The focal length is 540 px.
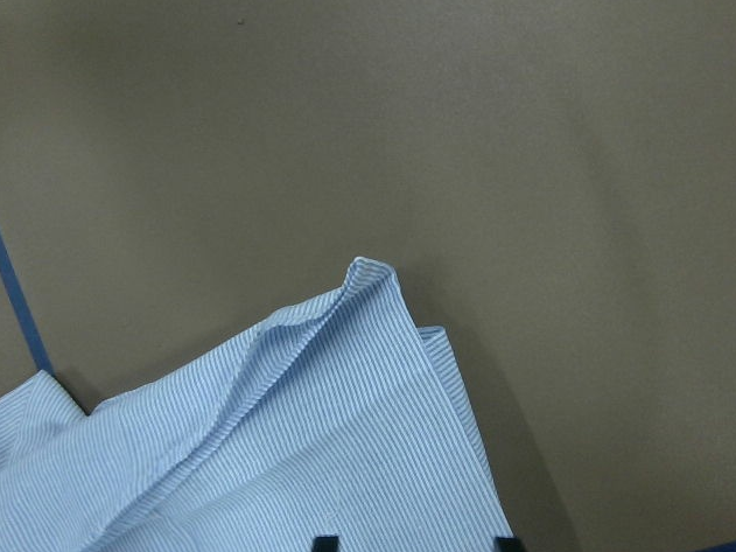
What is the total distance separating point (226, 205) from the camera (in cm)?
27.8

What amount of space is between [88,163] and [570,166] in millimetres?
250

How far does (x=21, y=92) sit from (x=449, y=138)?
239 millimetres

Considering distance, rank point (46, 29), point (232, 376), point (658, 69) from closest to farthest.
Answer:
1. point (658, 69)
2. point (232, 376)
3. point (46, 29)

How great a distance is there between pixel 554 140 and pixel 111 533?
30.9 cm

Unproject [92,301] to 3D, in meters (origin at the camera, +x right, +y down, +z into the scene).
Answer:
(-0.152, 0.014, 0.298)

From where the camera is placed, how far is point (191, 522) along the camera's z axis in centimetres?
28.6

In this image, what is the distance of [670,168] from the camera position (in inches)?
9.34

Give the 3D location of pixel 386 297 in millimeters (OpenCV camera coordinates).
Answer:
(9, 10, 254)

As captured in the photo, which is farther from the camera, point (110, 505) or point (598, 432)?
point (110, 505)

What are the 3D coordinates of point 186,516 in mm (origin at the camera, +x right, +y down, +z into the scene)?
(-96, 127, 286)

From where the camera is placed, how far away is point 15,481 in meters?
0.312

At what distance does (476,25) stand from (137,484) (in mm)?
292

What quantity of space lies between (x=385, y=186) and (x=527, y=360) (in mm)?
107

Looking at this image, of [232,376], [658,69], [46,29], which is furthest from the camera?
[46,29]

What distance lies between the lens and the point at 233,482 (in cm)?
27.9

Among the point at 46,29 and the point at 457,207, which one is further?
the point at 46,29

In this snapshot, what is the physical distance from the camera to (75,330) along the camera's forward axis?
302 millimetres

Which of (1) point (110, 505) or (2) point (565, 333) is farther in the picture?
(1) point (110, 505)

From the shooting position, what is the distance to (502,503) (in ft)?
0.859

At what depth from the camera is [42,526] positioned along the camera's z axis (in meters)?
0.309

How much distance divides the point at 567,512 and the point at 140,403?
0.223 m

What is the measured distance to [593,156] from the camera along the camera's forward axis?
243 mm
